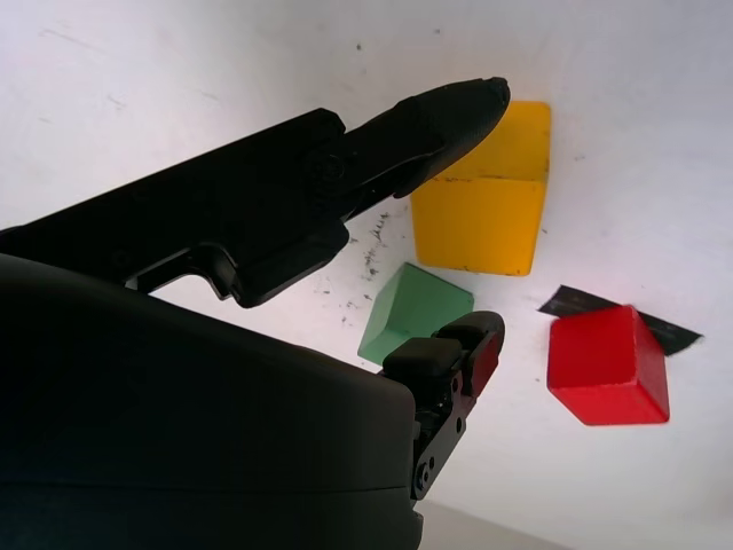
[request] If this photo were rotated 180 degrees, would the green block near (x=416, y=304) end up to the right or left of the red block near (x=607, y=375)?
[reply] right
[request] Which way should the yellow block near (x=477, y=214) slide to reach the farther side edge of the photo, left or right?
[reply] left
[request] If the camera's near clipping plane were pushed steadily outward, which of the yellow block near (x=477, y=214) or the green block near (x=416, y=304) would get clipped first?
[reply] the yellow block
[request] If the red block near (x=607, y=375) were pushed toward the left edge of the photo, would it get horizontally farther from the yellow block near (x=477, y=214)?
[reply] no
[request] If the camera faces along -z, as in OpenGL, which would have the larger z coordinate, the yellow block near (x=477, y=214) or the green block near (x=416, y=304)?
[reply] the yellow block
